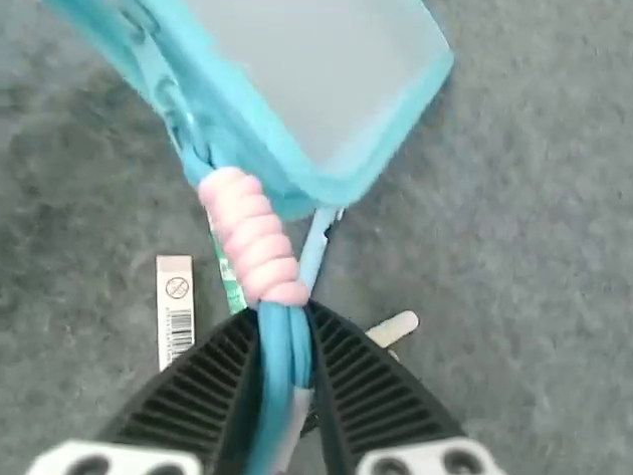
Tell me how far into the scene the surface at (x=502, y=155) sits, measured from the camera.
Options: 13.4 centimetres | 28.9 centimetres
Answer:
28.9 centimetres
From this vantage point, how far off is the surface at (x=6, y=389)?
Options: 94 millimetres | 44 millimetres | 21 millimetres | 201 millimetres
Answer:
201 millimetres
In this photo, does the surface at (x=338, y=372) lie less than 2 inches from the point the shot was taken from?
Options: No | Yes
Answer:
No
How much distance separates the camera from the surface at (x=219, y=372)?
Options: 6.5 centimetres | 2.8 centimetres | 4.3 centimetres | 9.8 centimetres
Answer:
9.8 centimetres
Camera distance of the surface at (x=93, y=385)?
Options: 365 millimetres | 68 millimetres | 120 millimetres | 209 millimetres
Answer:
209 millimetres
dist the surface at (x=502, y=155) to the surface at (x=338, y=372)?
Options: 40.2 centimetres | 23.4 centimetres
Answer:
23.4 centimetres
